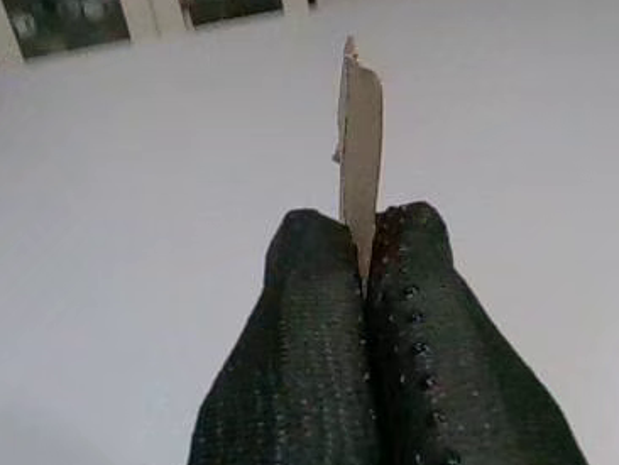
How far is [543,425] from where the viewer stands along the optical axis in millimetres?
63

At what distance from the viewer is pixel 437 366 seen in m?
0.065

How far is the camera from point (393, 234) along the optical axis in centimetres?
9.0

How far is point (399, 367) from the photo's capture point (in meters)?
0.067

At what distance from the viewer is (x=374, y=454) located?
0.062 metres

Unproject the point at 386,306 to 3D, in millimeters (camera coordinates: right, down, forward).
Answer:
(8, 8, 75)

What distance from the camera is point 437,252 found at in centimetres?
8.4

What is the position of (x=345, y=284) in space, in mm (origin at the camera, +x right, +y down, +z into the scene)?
(4, 6, 78)

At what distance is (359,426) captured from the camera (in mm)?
62

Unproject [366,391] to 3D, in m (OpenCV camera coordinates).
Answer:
(0.005, 0.015, 0.066)

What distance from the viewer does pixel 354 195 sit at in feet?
0.341

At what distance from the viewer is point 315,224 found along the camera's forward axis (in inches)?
3.65
